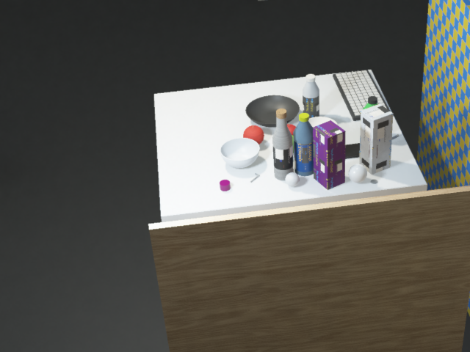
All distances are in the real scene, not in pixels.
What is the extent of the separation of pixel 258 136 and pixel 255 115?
18.4 centimetres

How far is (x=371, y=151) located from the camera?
2510 mm

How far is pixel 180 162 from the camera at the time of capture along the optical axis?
8.781 ft

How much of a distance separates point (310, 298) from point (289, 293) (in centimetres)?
6.0

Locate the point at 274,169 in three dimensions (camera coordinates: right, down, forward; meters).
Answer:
(0.120, -0.021, 2.563)

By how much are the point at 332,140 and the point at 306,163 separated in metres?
0.161

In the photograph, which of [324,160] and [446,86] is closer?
[324,160]

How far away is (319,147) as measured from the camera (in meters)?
2.455

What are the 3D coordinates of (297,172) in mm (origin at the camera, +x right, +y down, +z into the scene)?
(192, -10, 2577)

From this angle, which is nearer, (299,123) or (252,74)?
(299,123)

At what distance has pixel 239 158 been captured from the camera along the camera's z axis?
2664 mm

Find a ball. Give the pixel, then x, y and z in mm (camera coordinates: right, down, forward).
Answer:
(292,179), at (172, 10, 2507)

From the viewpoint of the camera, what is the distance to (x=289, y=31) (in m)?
4.700

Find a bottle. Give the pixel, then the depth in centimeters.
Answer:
[303,147], 250.9 centimeters

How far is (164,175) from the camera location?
2625mm

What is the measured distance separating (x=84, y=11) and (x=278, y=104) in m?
2.570

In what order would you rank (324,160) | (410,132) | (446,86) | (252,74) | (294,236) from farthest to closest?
(252,74) > (410,132) > (446,86) > (324,160) > (294,236)

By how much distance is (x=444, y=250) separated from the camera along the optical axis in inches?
84.58

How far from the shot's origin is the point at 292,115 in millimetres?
2825
